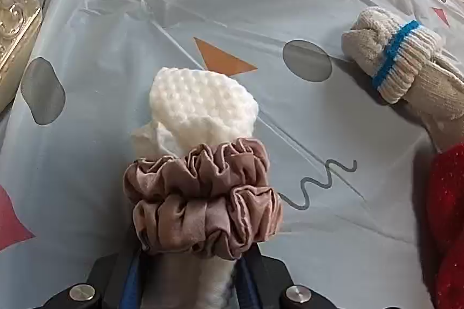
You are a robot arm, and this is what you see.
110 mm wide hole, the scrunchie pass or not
Yes.
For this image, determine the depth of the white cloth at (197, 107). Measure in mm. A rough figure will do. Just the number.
119
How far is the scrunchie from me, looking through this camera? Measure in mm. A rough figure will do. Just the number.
97
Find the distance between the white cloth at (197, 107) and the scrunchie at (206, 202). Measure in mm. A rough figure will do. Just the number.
38
